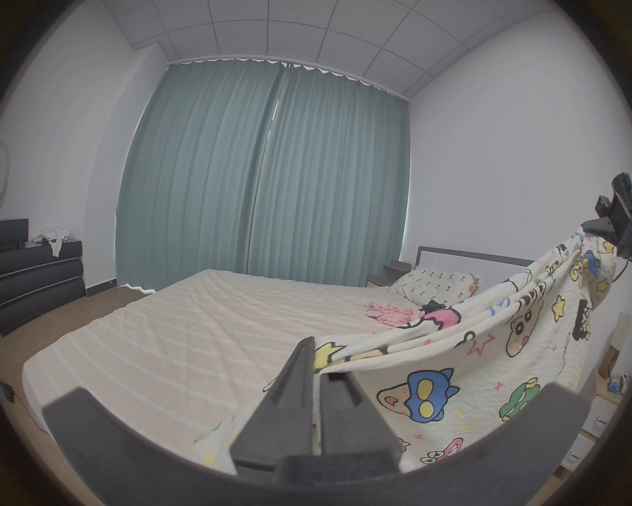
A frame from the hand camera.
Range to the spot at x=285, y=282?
The estimated depth of the spot at x=285, y=282 from the camera is 136 centimeters.
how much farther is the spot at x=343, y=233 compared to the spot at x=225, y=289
The depth of the spot at x=343, y=233 minus the depth of the spot at x=225, y=289 comes out to 77 centimeters.
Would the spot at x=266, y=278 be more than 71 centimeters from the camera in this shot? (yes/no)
Yes
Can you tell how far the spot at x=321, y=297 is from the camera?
The spot at x=321, y=297 has a depth from the camera of 111 centimeters.
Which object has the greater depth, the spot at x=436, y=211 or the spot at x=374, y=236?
Ranking the spot at x=436, y=211 and the spot at x=374, y=236 by depth, the farther comes out as the spot at x=374, y=236.
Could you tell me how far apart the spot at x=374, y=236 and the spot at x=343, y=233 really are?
Straight-line distance, the spot at x=374, y=236 to the spot at x=343, y=233: 41 centimeters.
